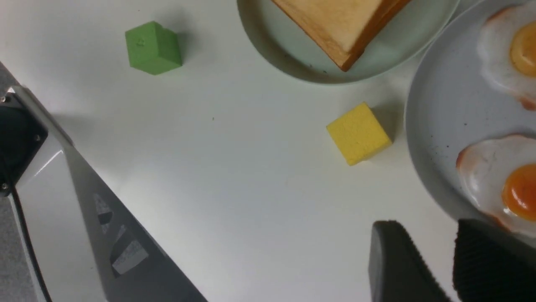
(1) If objects are stored in an array ordered by image column, with index 0 at the left, which gets the last index: the green cube @ (151, 40) or the orange-yolked white fried egg @ (496, 162)?
Solution: the orange-yolked white fried egg
(2) If the aim is to nudge the green cube @ (151, 40) so it ends up nearer the orange-yolked white fried egg @ (496, 162), should the gripper contact the green cube @ (151, 40) on its left or right side from the camera's perspective?
Solution: left
